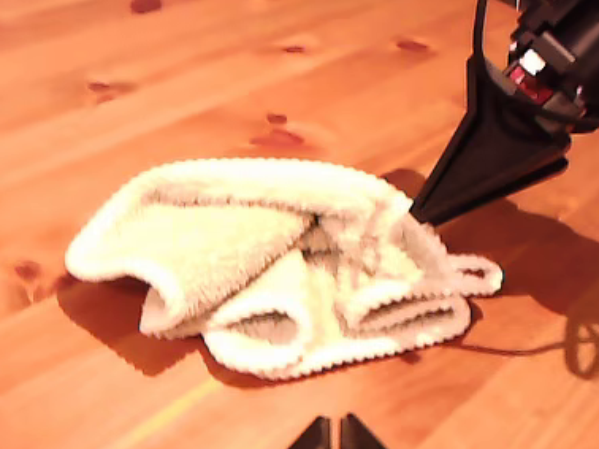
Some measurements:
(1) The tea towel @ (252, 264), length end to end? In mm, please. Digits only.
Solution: 233
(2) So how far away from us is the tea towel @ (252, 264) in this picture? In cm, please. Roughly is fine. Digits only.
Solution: 37
